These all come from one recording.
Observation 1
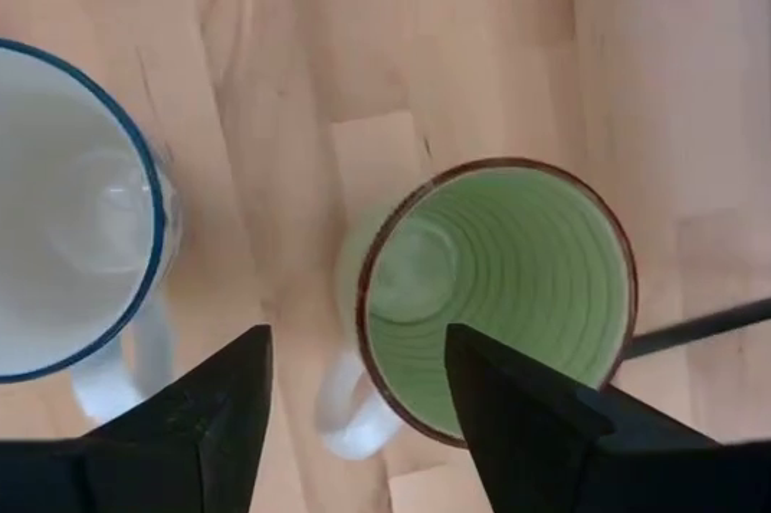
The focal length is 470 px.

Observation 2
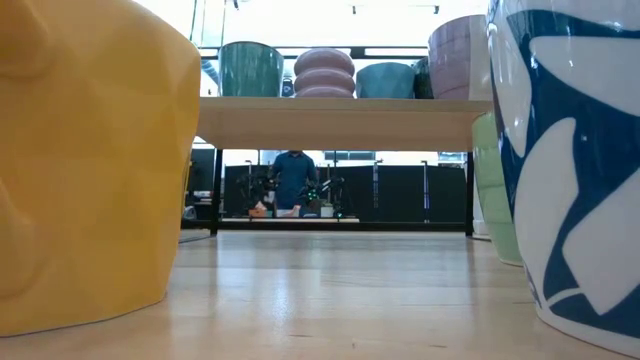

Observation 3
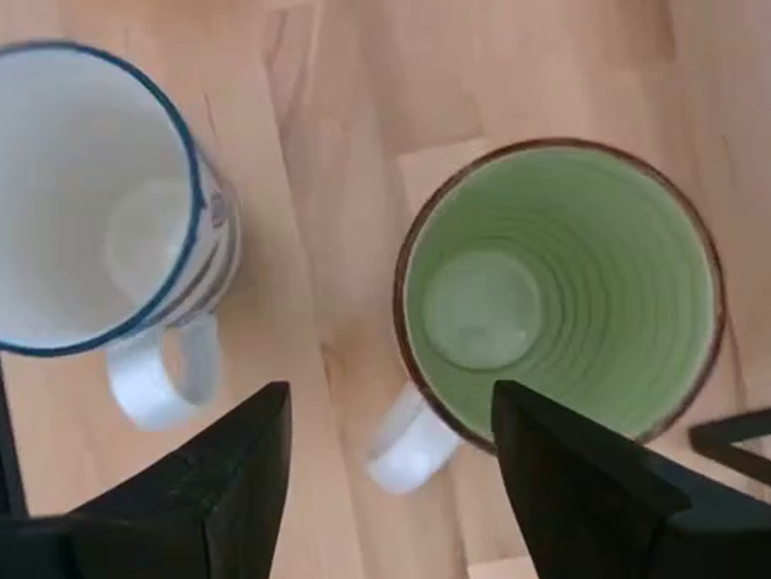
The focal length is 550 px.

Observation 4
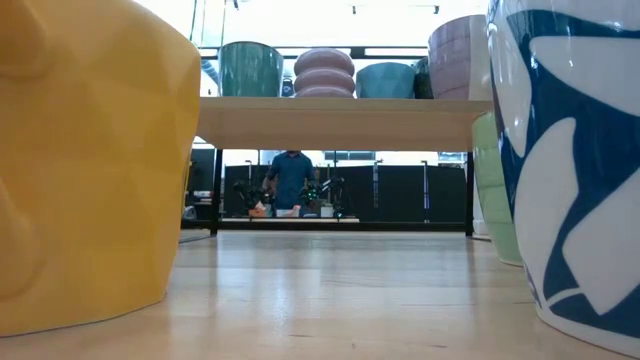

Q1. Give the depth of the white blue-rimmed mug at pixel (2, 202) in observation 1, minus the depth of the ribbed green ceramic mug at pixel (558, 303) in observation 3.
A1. -51 mm.

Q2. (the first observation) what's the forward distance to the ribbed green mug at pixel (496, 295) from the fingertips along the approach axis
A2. 90 mm.

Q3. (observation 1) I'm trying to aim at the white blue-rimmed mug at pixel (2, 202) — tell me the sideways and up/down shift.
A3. 128 mm left and 16 mm up.

